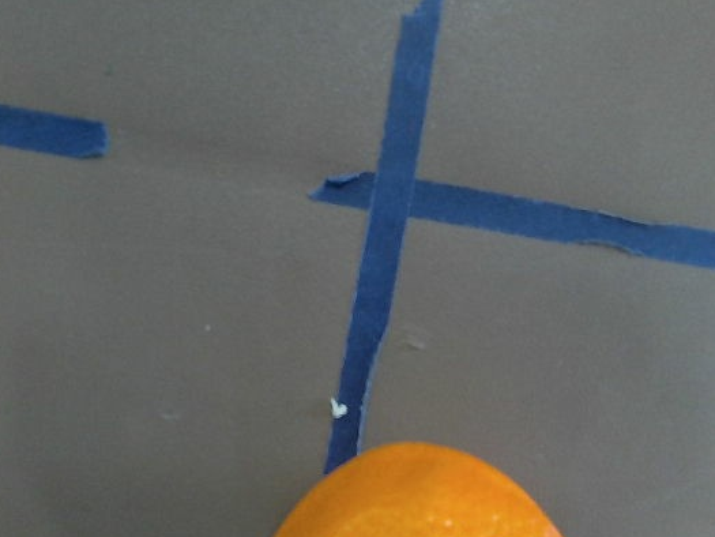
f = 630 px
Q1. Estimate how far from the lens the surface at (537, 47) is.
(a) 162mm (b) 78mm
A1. (a)

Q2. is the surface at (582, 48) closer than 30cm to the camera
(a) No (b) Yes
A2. (b)

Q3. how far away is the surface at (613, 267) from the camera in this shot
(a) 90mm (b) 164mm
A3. (b)

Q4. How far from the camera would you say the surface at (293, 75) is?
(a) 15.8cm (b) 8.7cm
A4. (a)

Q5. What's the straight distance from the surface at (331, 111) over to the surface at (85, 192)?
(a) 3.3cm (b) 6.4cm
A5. (b)

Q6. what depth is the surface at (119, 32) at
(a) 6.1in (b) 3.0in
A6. (a)

